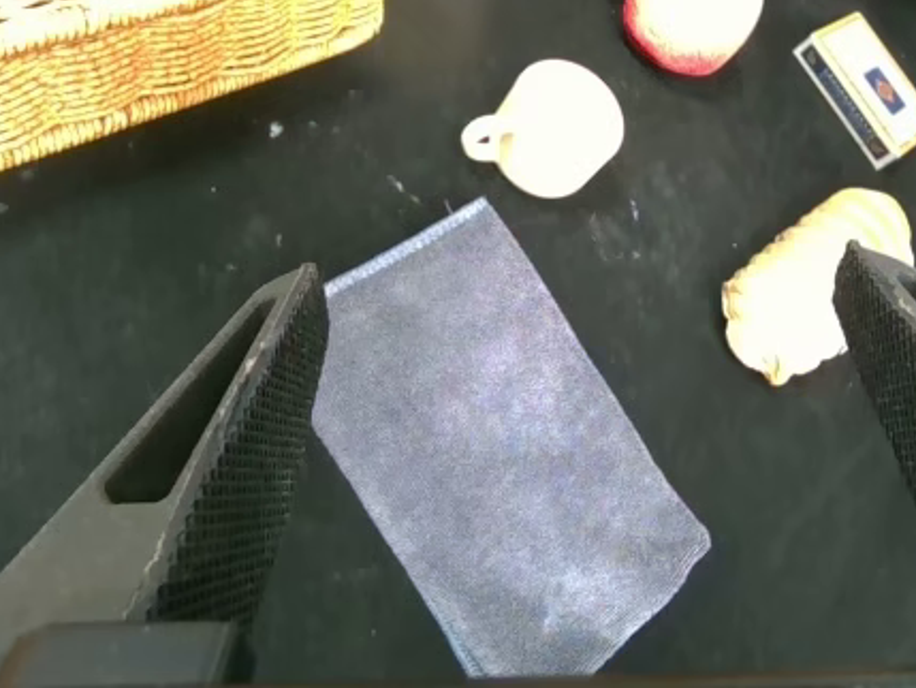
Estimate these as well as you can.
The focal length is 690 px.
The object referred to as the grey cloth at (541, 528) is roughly 0.18 m long.
